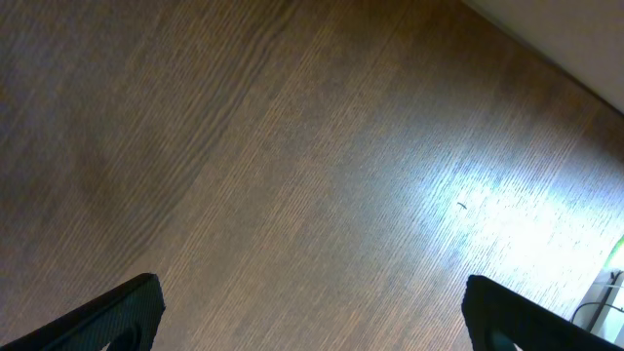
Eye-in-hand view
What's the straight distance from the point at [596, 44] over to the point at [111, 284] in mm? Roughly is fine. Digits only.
421

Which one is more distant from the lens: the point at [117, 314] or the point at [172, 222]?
point at [172, 222]

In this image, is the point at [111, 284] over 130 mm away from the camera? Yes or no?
yes

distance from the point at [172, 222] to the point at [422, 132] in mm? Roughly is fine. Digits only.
236

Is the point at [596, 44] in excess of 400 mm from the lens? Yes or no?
no

